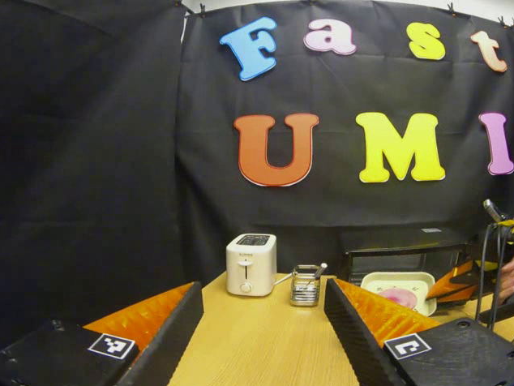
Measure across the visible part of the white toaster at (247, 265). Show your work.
True span: about 12.4 cm
Edge pixels: (226, 265), (276, 265)
Span in pixels = 276 - 226 = 50 px
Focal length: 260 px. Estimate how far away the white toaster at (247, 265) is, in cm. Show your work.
Depth = focal length * true span / span in pixels = 260 * 12.4 / 50 = 64.5 cm
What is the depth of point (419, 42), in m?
0.873
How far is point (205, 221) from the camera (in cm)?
98.7
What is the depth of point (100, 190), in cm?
65.2
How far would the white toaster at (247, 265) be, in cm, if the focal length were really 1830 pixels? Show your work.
Depth = focal length * true span / span in pixels = 1830 * 12.4 / 50 = 453.8 cm
